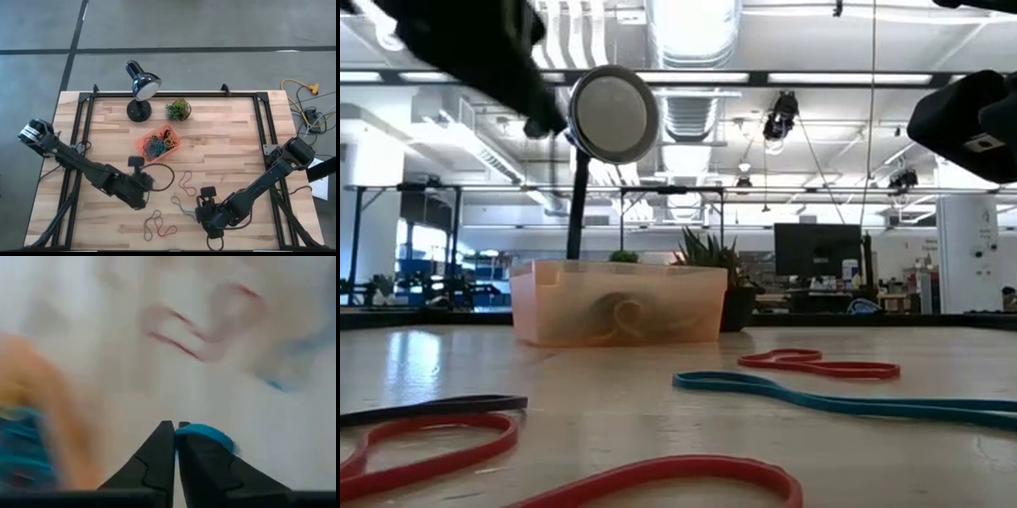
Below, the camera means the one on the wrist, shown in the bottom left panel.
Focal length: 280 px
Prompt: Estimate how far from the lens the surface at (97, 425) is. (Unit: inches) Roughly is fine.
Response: approximately 11 in

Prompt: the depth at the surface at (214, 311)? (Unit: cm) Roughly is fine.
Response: approximately 28 cm

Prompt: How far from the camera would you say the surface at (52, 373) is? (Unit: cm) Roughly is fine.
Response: approximately 30 cm

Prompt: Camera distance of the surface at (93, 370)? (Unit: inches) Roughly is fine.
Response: approximately 12 in

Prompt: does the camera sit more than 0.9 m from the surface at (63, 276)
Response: nope

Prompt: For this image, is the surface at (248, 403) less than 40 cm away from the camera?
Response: yep

